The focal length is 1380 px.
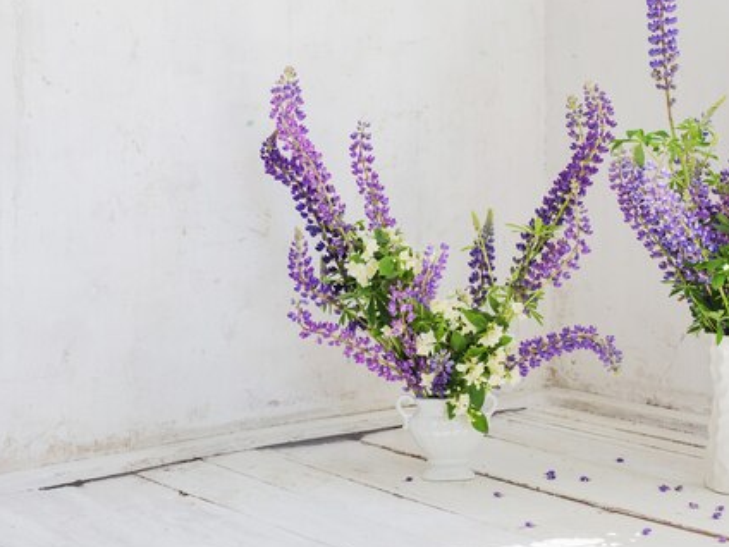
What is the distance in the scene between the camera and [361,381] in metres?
3.40

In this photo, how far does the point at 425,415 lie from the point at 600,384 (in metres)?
0.93

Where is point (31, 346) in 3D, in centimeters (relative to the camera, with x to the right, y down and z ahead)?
(-68, 15, 283)

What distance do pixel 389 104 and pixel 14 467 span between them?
1.24 m

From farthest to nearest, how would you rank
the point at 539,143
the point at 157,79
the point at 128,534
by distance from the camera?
the point at 539,143 > the point at 157,79 > the point at 128,534

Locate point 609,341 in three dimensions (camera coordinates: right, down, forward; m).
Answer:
(0.51, 0.14, 2.93)

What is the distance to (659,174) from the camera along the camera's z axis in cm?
266

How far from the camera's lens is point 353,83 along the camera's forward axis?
328 centimetres

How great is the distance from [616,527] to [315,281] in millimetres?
769

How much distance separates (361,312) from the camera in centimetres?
280

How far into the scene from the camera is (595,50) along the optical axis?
139 inches

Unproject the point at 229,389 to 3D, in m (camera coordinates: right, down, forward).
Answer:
(-0.31, 0.26, 3.14)

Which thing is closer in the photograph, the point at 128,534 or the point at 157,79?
the point at 128,534

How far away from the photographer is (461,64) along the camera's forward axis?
11.5 feet

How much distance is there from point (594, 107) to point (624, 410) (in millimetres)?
959

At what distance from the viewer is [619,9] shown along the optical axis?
347 centimetres

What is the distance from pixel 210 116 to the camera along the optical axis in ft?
9.97

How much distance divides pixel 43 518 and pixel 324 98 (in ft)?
3.92

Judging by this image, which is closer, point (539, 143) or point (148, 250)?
point (148, 250)

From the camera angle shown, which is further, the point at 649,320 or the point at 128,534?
the point at 649,320

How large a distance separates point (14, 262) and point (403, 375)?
0.82 metres

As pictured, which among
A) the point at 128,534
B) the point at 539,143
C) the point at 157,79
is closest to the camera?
the point at 128,534

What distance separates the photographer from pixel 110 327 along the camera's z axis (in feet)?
9.64
